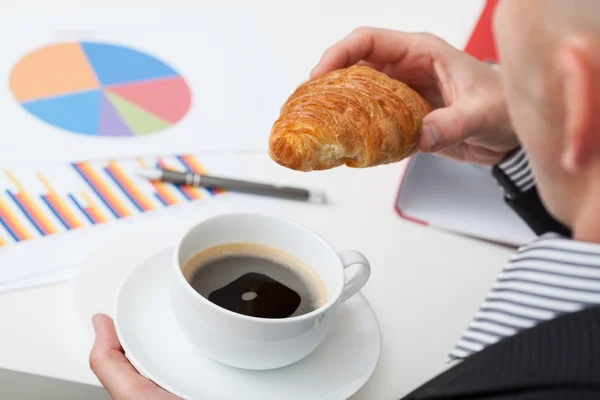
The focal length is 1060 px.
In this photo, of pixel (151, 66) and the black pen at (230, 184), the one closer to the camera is the black pen at (230, 184).
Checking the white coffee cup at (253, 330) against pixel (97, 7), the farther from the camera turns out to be pixel (97, 7).
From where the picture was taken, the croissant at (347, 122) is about 643 mm away.
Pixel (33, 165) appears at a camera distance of 729 mm.
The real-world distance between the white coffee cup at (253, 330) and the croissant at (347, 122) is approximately 143 mm.
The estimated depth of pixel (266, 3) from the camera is 1002 mm.
